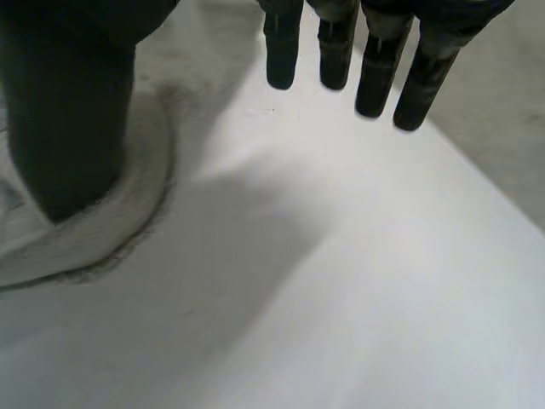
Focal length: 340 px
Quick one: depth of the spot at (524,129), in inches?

roughly 20.4 in

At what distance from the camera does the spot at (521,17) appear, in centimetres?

roughly 46.8 cm

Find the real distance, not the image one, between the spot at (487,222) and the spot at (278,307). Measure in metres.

roughly 0.385 m

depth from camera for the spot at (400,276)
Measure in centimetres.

roughly 42.3 cm

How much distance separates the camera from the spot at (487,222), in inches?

roughly 20.6 in

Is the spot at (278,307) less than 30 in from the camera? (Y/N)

Y

